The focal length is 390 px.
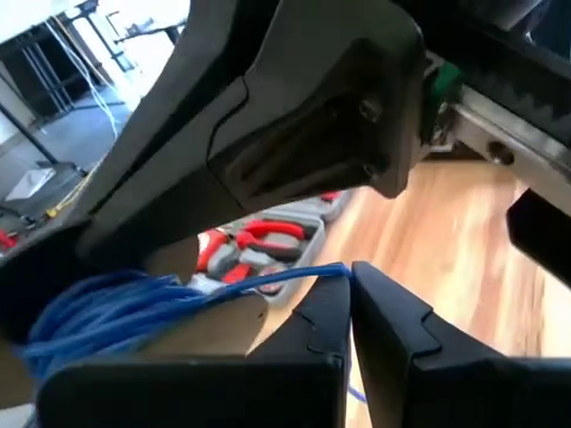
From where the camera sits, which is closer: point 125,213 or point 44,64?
point 125,213

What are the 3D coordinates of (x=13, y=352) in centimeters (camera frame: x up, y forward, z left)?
(-3.5, 10.0, 6.9)

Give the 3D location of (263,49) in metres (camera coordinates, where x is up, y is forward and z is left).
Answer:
(0.035, 0.082, 0.005)

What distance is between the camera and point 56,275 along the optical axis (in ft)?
0.319

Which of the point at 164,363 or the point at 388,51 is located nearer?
the point at 164,363

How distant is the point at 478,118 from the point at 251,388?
0.076 m

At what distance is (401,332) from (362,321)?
18 mm

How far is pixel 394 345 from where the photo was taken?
6.2 centimetres

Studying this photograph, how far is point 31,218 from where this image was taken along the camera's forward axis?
2.682 metres

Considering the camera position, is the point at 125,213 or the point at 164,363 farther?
the point at 125,213

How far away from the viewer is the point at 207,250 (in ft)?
1.663

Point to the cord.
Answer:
[331, 272]

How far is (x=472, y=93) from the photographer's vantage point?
8.4 cm

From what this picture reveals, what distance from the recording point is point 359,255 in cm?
43.2

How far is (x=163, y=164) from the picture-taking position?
0.091m

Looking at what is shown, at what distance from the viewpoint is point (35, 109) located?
395.4 cm

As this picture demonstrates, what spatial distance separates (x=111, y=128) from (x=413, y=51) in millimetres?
3745
